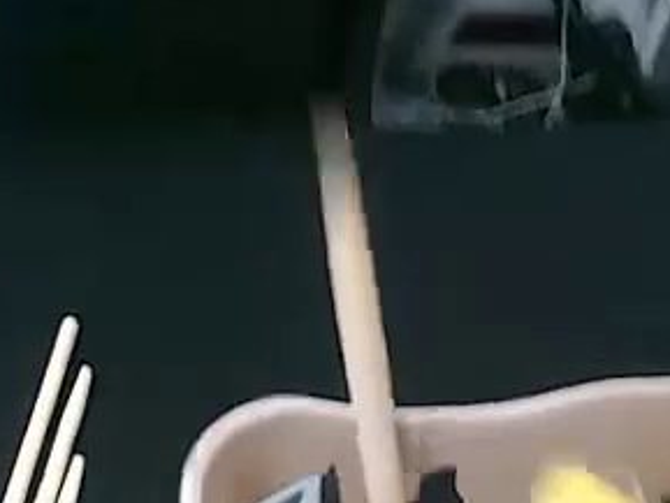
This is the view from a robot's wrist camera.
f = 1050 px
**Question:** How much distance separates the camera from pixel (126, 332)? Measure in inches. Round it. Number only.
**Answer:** 15

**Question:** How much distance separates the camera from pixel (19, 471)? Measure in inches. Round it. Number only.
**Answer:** 13

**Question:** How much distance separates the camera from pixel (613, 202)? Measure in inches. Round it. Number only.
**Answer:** 18

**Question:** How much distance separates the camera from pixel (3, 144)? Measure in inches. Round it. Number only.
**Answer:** 18

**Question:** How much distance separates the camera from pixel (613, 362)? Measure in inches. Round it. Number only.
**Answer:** 15

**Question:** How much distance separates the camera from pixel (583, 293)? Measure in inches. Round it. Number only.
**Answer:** 16

